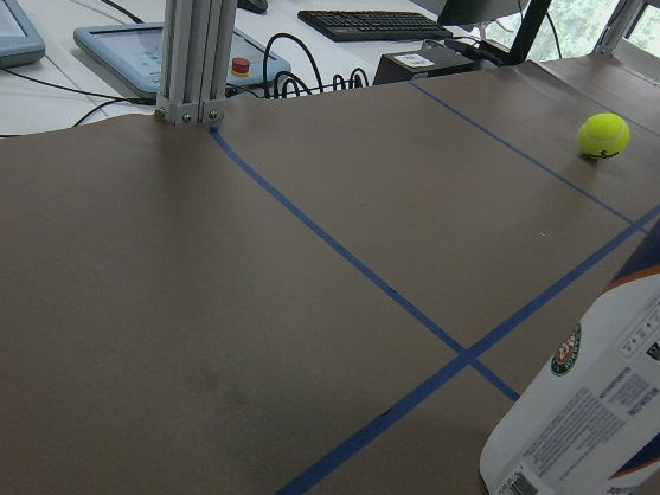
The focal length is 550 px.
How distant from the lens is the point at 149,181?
0.496 meters

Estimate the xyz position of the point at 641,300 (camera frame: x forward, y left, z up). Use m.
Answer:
(0.234, -0.134, -0.023)

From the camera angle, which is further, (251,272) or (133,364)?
(251,272)

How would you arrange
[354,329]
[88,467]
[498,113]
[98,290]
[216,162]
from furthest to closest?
[498,113] > [216,162] > [354,329] > [98,290] > [88,467]

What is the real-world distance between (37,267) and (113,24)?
0.740 m

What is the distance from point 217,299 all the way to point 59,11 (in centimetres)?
81.5

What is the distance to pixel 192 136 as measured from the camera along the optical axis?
1.883ft

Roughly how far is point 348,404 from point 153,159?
1.002ft

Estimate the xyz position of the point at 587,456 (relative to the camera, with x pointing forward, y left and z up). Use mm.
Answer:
(267, -127, -103)

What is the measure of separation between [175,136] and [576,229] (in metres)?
0.457

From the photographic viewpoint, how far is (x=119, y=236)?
0.433 m

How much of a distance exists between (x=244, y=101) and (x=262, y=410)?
0.429 m

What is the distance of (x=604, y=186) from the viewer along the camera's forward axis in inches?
29.61

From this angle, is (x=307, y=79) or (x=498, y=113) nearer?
(x=498, y=113)

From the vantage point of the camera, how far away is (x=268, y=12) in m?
1.271

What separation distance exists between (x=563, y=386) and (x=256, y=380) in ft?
0.618

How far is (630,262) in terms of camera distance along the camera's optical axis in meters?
0.248

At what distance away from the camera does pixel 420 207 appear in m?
0.581

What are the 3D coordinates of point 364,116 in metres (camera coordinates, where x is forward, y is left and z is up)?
(0.721, -0.045, 0.171)

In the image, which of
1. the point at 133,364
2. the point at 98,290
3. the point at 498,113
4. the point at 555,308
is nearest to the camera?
the point at 133,364

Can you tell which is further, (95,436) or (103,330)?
(103,330)

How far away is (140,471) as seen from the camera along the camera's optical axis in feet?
0.971

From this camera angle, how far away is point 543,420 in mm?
285
